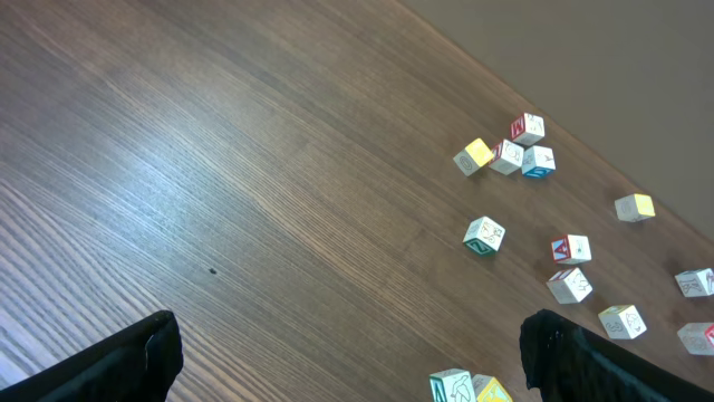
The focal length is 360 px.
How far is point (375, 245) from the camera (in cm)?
39.5
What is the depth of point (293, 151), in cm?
40.7
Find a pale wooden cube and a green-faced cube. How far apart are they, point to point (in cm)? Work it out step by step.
Pale wooden cube: pixel (695, 334), depth ≈ 45.3 cm
Green-faced cube: pixel (486, 232), depth ≈ 40.5 cm
Offset across the image ≈ 31.2 cm
Depth offset = 45.3 - 40.5 = 4.8 cm
Straight-line distance = sqrt(offset across the image^2 + depth offset^2) = sqrt(31.2^2 + 4.8^2) = 31.6 cm
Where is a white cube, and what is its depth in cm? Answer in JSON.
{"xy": [620, 318], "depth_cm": 41.7}
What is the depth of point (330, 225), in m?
0.389
